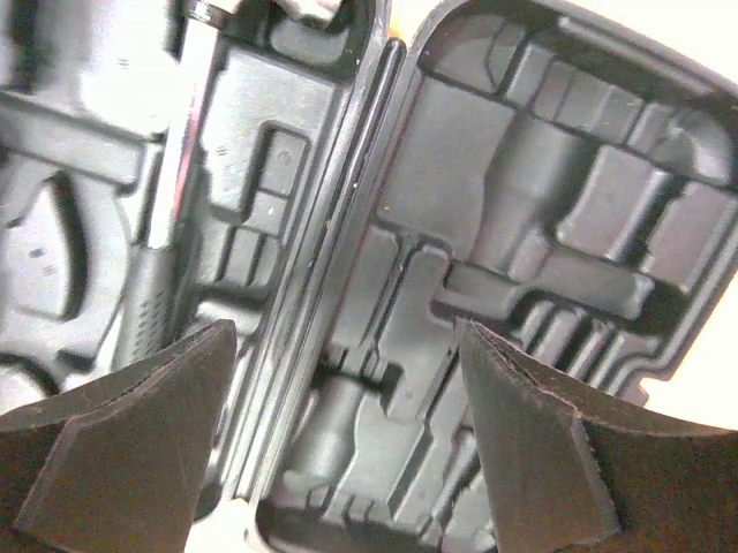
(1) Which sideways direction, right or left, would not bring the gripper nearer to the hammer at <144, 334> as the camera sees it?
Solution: right
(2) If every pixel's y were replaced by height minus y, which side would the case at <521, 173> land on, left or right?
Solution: right
